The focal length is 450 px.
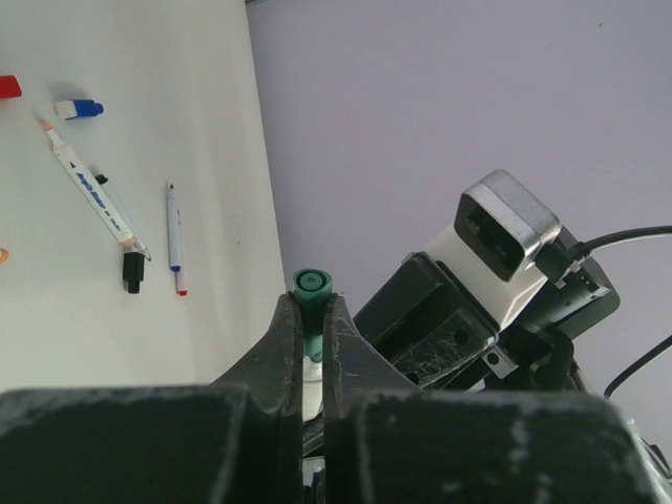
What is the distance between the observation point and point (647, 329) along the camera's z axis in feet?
2.436

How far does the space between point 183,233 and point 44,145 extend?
6.96 inches

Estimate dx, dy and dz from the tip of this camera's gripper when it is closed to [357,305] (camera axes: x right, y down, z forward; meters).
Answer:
(0.044, 0.077, 0.660)

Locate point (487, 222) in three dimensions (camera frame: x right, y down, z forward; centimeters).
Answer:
(7.0, -1.4, 21.1)

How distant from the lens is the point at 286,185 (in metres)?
0.817

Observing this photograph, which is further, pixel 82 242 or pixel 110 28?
pixel 110 28

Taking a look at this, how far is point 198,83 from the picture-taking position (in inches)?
21.54

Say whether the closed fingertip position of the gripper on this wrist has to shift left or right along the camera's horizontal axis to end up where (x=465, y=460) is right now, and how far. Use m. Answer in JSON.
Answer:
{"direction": "right", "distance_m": 0.016}

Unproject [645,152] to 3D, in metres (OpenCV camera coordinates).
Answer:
(0.489, -0.157, 0.725)

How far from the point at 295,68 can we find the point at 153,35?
37.9 cm

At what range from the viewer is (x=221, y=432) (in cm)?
3.3

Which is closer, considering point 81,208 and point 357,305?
point 81,208

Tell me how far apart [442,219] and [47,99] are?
611mm

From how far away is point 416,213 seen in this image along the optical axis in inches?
30.91

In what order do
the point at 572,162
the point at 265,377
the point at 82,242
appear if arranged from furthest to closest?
the point at 572,162
the point at 82,242
the point at 265,377

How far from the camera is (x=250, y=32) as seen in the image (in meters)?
0.808

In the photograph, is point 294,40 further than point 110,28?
Yes

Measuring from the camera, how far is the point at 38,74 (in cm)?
29.9

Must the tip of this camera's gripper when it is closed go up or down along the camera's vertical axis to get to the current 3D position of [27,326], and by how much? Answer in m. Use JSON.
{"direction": "down", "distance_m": 0.027}

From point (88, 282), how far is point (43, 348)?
6.0 centimetres

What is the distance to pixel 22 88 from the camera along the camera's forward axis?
285 mm

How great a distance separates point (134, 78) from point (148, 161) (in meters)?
0.077

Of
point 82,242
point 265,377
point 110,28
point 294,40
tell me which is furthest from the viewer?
point 294,40

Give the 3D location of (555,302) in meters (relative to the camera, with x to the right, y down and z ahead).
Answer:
(0.131, 0.030, 0.272)

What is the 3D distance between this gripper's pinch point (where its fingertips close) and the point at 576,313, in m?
0.204

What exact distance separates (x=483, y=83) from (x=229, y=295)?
0.542 meters

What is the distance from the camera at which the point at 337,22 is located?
785 millimetres
